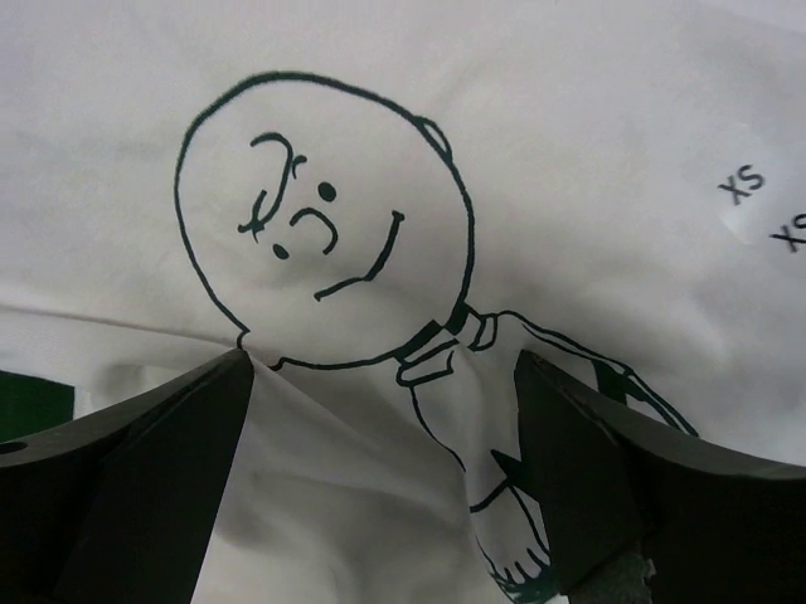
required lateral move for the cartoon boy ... left
